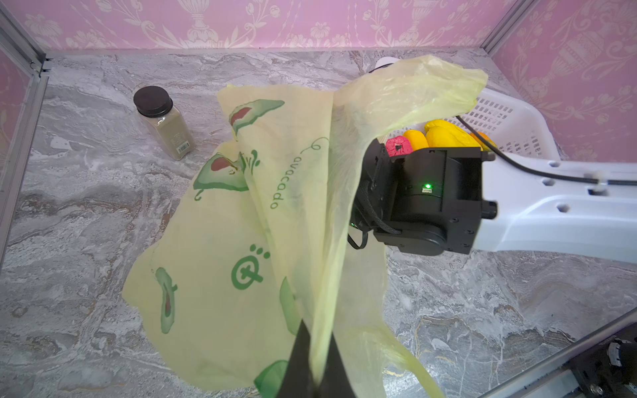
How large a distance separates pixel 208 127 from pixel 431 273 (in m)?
0.469

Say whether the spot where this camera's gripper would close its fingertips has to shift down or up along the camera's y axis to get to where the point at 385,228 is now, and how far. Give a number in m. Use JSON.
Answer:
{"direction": "up", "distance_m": 0.026}

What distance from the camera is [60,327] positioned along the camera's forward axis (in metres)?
0.269

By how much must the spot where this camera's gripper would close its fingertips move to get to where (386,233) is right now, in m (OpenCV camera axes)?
(0.060, -0.020, 0.096)

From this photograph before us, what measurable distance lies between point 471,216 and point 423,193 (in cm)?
3.5

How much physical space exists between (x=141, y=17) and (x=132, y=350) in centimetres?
55.9

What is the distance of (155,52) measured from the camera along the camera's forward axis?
476 mm

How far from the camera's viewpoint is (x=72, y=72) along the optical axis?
420 millimetres

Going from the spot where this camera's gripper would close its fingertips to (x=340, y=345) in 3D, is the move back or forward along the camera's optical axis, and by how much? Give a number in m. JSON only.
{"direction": "forward", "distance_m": 0.146}

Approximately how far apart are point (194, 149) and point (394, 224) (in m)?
0.365

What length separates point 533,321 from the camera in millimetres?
375

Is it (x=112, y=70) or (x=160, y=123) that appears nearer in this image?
(x=160, y=123)

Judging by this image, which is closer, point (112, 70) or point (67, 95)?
point (67, 95)

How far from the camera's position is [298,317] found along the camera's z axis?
0.087 meters

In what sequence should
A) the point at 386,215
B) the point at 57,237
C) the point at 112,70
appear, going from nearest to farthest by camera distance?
the point at 386,215 < the point at 57,237 < the point at 112,70

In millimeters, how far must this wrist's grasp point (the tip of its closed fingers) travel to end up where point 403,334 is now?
309

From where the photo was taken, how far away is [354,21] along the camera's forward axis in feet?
1.869

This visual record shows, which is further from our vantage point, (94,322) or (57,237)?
(57,237)

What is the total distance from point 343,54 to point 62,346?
27.90 inches

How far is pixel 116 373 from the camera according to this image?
0.261 metres

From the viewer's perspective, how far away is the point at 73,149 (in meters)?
0.361

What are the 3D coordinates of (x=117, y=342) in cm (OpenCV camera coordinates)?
(-24.3, 16.9, 27.3)

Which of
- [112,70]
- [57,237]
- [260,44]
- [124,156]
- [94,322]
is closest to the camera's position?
[94,322]

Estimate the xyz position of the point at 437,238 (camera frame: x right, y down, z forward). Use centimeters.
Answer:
(9.3, 3.1, 17.1)

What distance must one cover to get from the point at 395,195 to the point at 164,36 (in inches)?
23.30

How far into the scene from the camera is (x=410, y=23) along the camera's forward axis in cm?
61.6

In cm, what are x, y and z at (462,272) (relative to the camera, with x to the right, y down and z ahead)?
(25.6, 12.6, 39.1)
